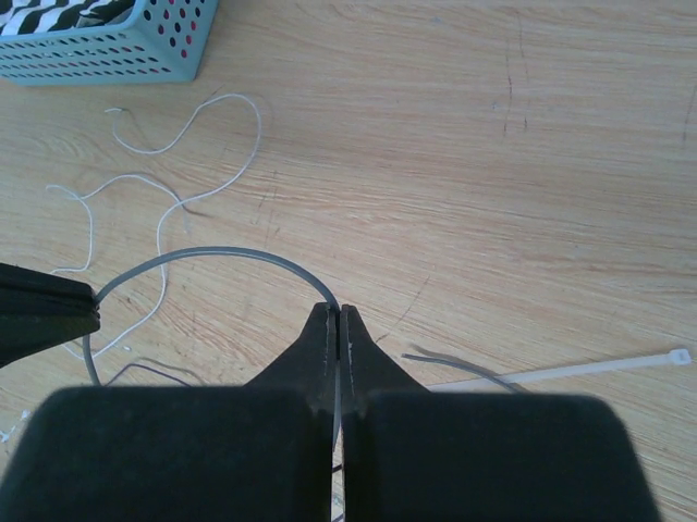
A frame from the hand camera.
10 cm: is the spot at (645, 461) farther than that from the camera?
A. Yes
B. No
A. Yes
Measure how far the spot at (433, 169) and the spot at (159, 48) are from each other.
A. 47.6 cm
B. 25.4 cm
B. 25.4 cm
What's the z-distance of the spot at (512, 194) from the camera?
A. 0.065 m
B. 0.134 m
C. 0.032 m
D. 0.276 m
D. 0.276 m
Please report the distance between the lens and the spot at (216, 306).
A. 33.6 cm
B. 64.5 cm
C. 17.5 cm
A. 33.6 cm
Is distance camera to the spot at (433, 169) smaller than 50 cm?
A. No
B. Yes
B. Yes
